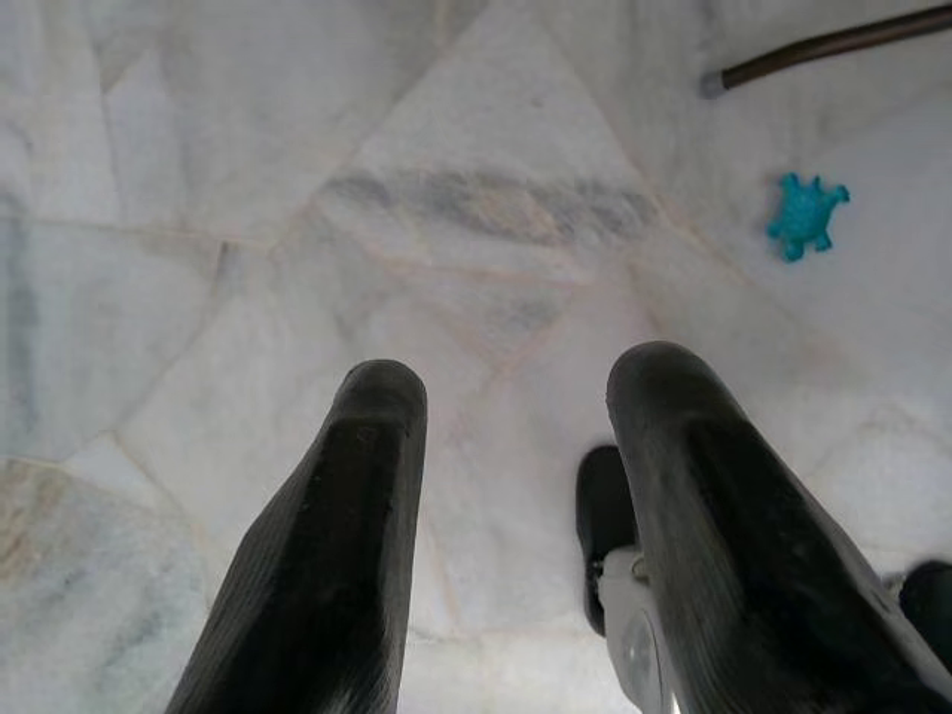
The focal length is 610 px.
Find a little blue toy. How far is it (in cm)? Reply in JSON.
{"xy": [803, 214], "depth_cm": 61.6}
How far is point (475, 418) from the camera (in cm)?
66.3
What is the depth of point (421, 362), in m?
0.68
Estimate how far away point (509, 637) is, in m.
0.64
